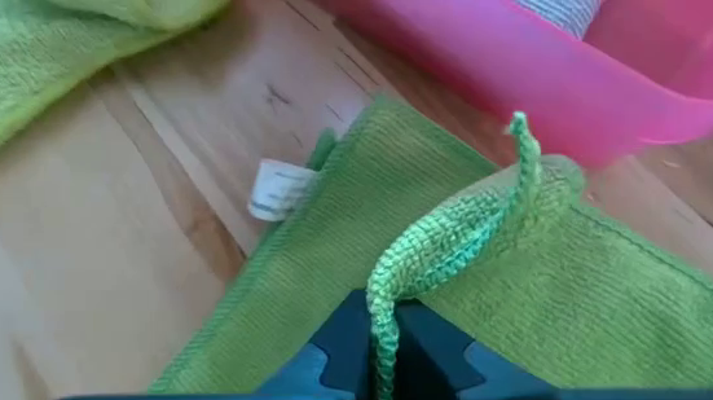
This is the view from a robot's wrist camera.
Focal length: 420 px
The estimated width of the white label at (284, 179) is 20 mm.
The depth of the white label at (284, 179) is 163 mm.
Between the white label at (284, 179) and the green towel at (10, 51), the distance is 134 mm.
